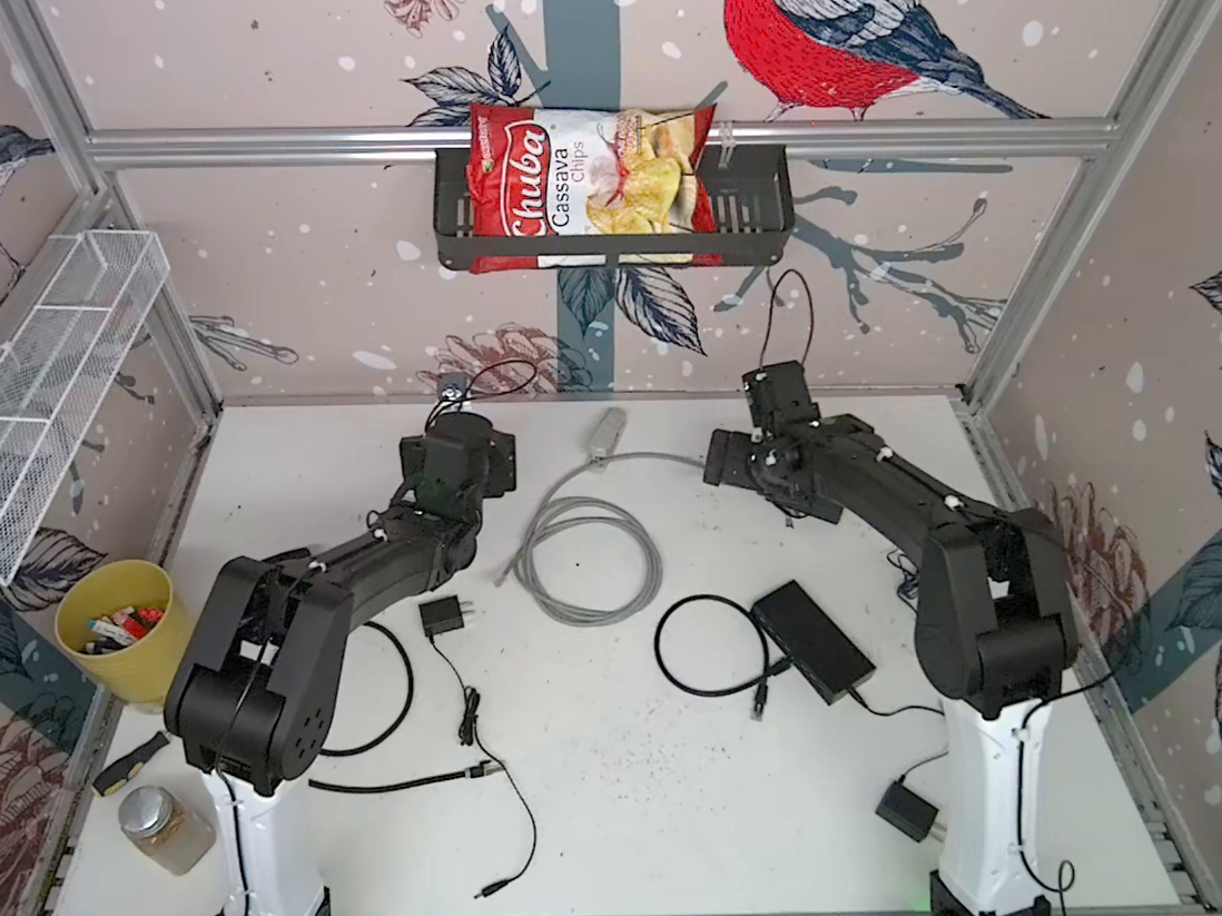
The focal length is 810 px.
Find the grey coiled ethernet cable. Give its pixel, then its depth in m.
(545, 513), 1.083 m
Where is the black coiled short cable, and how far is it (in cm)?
(759, 688), 93.0 cm
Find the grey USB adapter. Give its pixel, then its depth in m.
(607, 435), 1.149 m
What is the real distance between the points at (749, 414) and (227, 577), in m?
0.563
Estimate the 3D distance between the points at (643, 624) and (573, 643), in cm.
8.9
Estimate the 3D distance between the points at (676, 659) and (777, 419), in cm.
31.8
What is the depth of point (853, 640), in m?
0.956
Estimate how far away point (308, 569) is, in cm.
57.9
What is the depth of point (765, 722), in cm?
91.0
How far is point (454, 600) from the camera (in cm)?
99.3
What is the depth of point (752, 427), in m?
0.866
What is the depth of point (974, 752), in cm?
60.9
